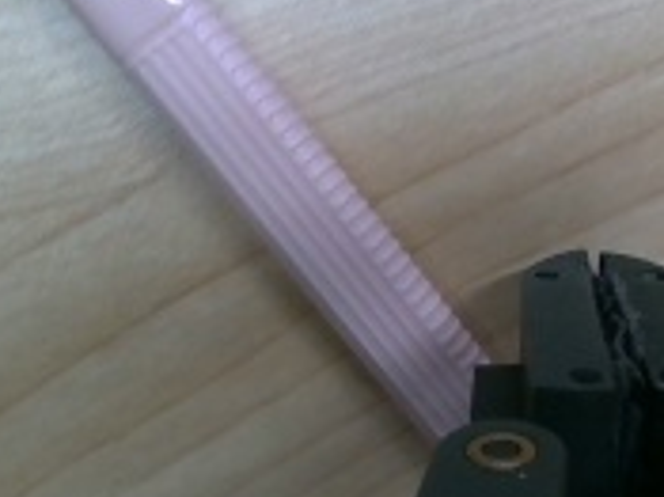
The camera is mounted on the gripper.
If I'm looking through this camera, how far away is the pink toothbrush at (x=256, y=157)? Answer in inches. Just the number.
3.9
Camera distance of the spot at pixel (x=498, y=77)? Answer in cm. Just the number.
10.2
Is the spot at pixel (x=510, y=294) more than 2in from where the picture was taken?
Yes.
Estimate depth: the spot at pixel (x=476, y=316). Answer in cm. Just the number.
10.3
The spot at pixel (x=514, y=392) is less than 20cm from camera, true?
Yes.
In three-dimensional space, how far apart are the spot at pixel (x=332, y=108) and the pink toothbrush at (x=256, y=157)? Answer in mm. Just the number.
11
